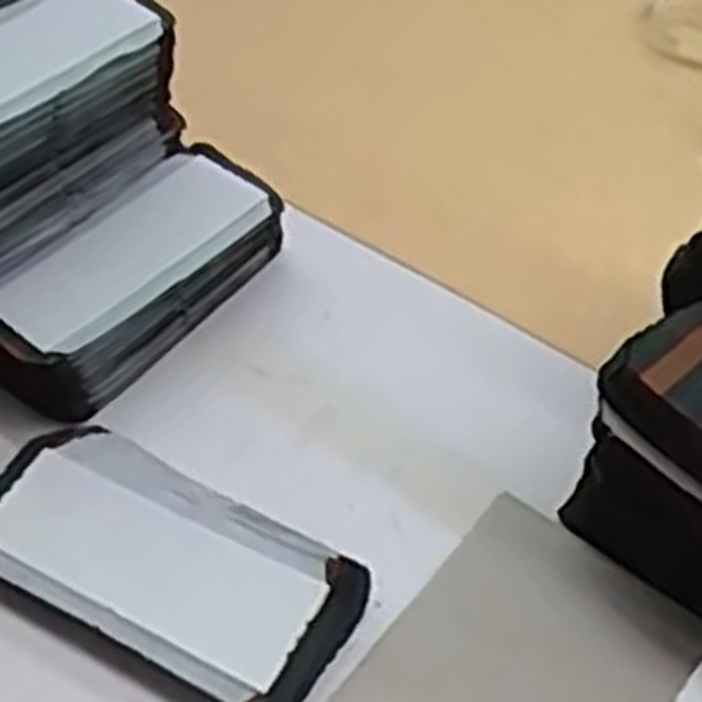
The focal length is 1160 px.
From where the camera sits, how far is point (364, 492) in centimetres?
53.9

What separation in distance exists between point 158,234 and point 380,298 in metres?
0.119

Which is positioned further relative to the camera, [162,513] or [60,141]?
[60,141]

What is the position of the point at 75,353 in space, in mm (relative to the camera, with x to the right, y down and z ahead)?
(-128, 1, 535)

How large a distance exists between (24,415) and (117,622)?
125mm

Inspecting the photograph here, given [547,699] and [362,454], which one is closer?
[547,699]

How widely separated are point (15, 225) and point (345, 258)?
0.171 m

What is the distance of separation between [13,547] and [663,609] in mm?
274

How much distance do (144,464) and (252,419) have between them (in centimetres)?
5.6

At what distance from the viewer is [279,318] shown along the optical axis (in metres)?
0.594

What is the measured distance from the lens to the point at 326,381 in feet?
1.882

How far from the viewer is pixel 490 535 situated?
1.685 feet

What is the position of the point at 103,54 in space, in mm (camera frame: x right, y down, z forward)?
(-122, -146, 560)

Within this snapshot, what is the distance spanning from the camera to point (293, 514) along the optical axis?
52.6 centimetres

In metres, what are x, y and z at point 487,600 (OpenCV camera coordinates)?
(0.056, 0.103, 0.492)

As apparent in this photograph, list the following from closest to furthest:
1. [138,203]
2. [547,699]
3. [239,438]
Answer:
1. [547,699]
2. [239,438]
3. [138,203]

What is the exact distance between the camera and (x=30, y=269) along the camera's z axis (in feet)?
1.849

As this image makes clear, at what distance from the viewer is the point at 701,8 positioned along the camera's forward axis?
773 mm

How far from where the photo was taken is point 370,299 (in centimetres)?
59.9

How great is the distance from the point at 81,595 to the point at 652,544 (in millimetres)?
239

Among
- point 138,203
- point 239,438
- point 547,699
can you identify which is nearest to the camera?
point 547,699

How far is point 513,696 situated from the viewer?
0.465 m

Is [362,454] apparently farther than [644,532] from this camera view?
Yes
